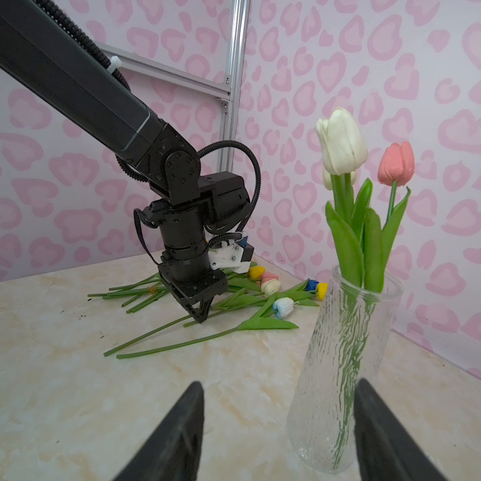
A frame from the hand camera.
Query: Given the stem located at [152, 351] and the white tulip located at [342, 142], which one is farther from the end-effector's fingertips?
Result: stem
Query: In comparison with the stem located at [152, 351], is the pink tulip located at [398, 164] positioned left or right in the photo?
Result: right
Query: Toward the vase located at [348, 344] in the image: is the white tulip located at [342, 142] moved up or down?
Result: down
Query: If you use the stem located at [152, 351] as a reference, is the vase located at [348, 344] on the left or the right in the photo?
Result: right
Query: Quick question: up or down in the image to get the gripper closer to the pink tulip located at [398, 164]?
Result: up
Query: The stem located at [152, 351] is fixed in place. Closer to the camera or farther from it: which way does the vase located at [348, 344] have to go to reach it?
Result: farther
